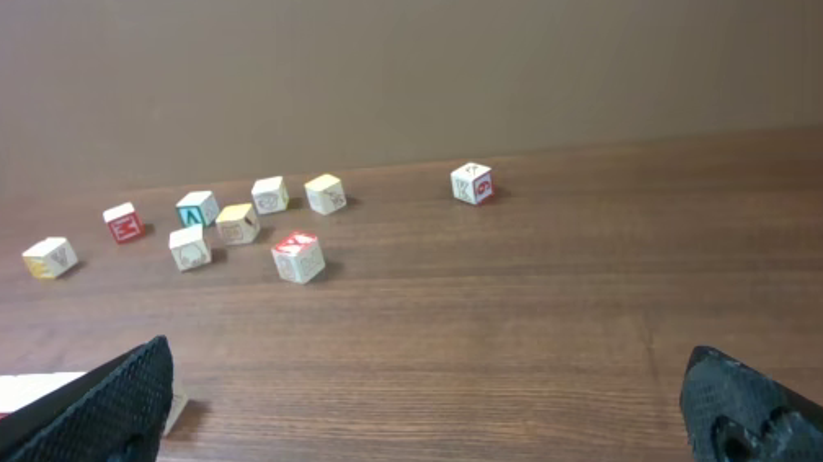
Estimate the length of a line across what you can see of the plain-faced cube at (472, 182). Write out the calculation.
True size ≈ 4.1 cm
Opposite edges: (451, 182), (492, 182)
Apparent size = 492 - 451 = 41 px
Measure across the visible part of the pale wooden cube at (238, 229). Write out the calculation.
True size ≈ 3.9 cm
Opposite edges: (231, 206), (244, 244)
Apparent size = √((244 - 231)² + (244 - 206)²) = 40 px
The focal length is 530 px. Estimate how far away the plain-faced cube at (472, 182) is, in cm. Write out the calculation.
Depth = focal length · true size / apparent size = 530 · 4.1 / 41 = 53.0 cm
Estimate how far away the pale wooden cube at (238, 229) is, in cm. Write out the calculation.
Depth = focal length · true size / apparent size = 530 · 3.9 / 40 = 51.7 cm
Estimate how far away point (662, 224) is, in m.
0.447
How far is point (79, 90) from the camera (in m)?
0.670
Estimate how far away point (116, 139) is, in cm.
69.5
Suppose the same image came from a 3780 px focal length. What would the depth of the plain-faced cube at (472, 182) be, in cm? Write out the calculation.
Depth = focal length · true size / apparent size = 3780 · 4.1 / 41 = 378.0 cm
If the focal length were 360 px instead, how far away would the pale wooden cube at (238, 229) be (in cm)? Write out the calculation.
Depth = focal length · true size / apparent size = 360 · 3.9 / 40 = 35.1 cm
